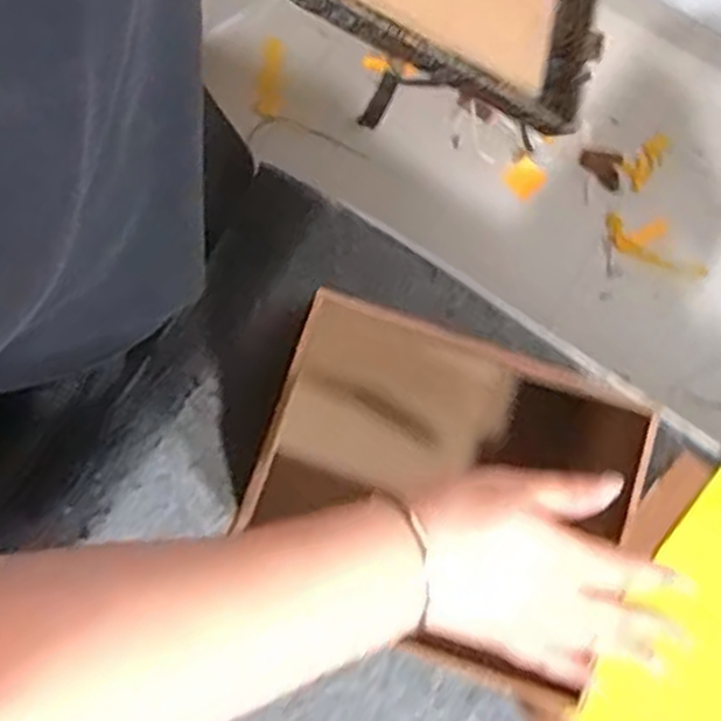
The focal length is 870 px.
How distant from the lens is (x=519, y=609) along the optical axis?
52.7 cm

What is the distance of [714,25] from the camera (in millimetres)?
1416

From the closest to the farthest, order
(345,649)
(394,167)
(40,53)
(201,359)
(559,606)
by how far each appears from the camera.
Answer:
(40,53) < (345,649) < (559,606) < (201,359) < (394,167)

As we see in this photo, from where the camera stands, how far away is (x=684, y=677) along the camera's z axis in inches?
29.24

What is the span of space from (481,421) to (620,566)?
0.273 metres

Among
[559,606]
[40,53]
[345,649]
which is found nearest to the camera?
[40,53]

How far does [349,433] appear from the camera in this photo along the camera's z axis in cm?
79.5

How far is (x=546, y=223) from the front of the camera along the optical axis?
5.109 feet

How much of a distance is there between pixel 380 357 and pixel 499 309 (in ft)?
0.382

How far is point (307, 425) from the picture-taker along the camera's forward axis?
0.797 m

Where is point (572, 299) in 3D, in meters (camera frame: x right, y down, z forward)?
(0.373, -0.121, 1.540)

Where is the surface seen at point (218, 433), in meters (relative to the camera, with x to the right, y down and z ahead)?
(-0.124, 0.054, 0.793)

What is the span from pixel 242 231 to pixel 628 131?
1.006 meters

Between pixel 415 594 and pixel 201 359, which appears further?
pixel 201 359

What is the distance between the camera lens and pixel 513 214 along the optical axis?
1563mm

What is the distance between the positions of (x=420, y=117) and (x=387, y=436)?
3.025 ft

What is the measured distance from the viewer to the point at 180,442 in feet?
2.615

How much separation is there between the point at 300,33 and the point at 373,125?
0.218 m

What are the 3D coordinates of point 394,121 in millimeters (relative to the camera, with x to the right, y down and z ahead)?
(64, -450, 1553)

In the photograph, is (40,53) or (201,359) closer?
(40,53)

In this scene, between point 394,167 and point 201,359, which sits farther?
point 394,167

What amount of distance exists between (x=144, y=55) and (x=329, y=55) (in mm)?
1272

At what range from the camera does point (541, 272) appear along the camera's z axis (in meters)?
1.548
